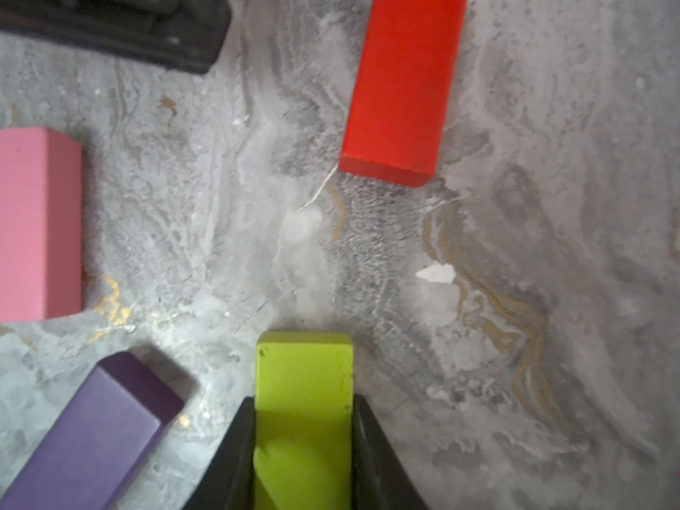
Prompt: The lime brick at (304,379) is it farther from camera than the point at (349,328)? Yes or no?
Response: no

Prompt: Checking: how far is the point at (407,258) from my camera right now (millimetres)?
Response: Approximately 104 millimetres.

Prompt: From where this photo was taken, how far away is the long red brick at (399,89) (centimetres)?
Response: That's 9.1 centimetres.

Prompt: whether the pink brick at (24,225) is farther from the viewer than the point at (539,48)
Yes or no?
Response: no

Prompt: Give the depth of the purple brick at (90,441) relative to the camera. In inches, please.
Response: The purple brick at (90,441) sits about 3.1 inches away.

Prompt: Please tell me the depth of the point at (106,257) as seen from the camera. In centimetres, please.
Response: Its depth is about 9.6 centimetres.

